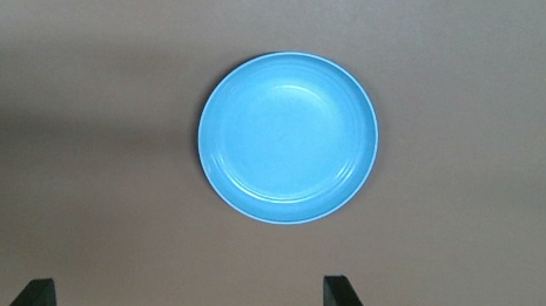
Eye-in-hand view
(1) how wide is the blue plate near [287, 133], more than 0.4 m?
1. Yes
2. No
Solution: 2.
